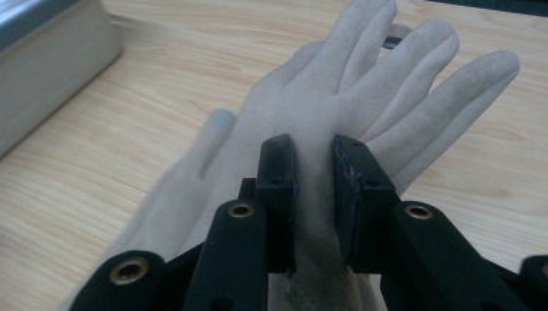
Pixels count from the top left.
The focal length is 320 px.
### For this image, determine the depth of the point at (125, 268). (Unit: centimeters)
5.9cm, roughly.

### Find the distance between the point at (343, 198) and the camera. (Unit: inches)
3.4in from the camera.

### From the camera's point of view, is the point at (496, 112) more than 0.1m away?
yes

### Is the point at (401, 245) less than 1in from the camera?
no

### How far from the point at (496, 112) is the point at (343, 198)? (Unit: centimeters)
Straight line: 25.5cm.

